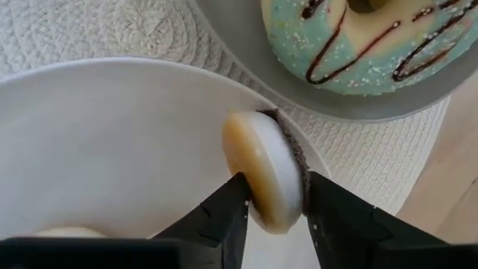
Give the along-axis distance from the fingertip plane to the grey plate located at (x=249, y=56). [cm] 2.4 centimeters.
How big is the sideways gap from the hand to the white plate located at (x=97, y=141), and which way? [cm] Left: 6.9 centimeters.
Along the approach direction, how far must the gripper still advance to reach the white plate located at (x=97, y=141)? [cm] 0.6 centimeters.
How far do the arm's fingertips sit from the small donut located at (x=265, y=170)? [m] 0.022 meters.
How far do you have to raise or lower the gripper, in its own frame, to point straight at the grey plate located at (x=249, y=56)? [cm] Up: 4.7 centimeters.
